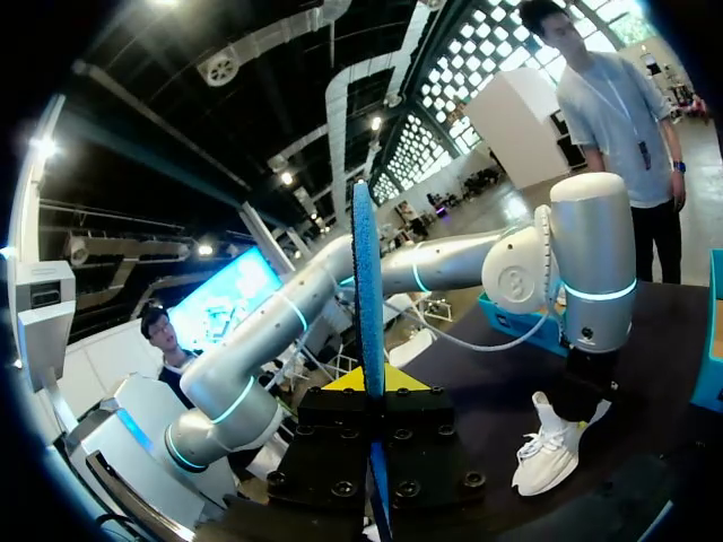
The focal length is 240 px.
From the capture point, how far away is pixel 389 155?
7786 mm

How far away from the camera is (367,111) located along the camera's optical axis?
585.0cm

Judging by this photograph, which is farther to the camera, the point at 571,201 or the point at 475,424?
the point at 475,424

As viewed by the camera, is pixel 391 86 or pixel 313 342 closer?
pixel 313 342

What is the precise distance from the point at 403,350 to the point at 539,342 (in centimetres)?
140.6

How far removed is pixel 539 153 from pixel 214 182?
310.54 inches

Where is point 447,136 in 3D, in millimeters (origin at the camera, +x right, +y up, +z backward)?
(2240, 4510, -6371)

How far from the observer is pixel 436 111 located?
19.494 ft

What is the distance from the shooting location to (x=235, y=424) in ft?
0.896

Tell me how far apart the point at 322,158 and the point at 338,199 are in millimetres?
1564

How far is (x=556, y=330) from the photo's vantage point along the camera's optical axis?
44.9 centimetres

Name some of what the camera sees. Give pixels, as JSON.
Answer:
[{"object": "insole", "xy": [365, 294]}, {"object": "shoe", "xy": [554, 446]}]

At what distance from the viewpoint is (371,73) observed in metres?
4.203

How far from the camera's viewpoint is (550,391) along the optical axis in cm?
41.5

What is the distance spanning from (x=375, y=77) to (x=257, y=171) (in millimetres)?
4085

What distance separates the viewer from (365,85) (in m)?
4.728

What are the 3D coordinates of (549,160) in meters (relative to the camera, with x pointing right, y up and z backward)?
(4.022, 2.733, -3.977)

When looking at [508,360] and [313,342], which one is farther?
[313,342]
